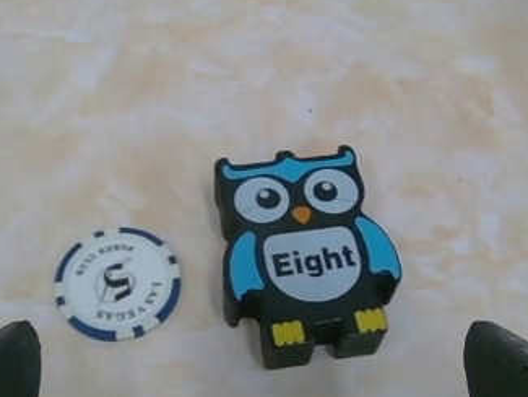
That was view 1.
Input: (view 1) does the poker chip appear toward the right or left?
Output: left
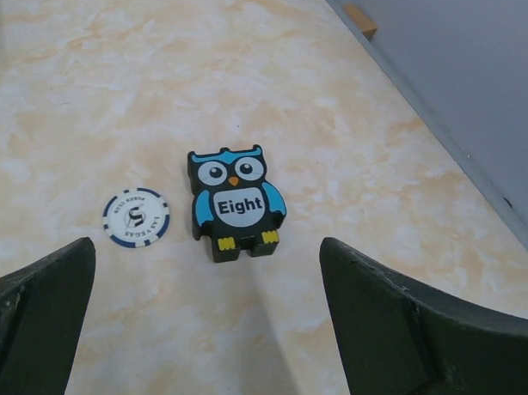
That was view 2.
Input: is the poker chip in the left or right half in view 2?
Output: left
